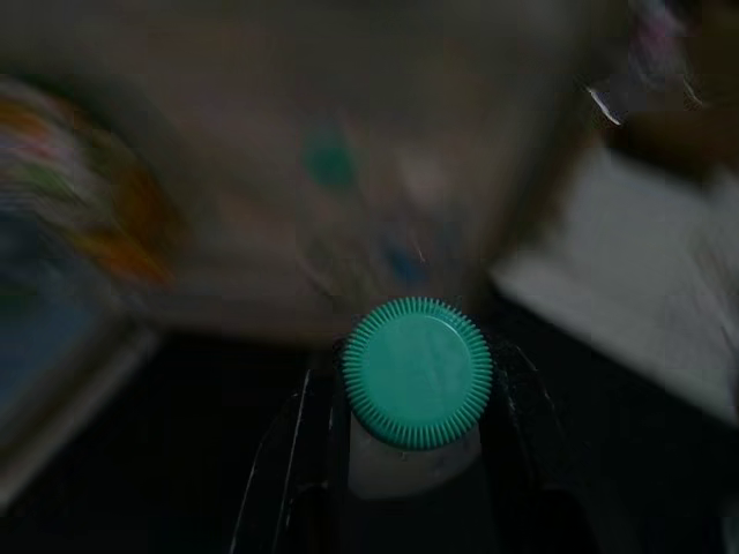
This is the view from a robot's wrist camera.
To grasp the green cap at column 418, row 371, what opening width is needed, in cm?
About 2.8 cm.
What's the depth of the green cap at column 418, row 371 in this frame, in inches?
Roughly 3.4 in.
